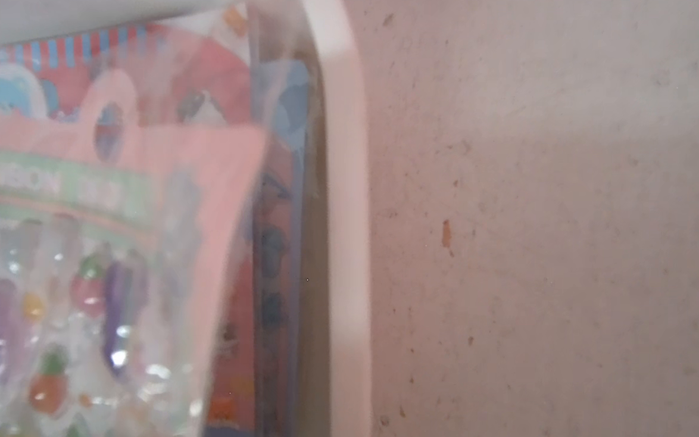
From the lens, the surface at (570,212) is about 10 cm away.
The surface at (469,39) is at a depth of 11 cm.
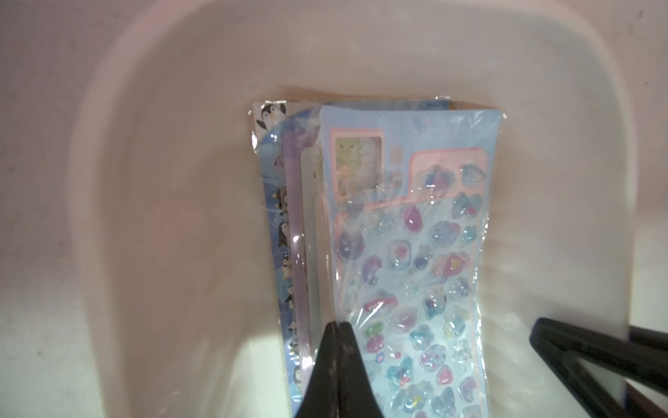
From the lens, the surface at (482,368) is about 14 cm away.
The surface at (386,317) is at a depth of 12 cm.
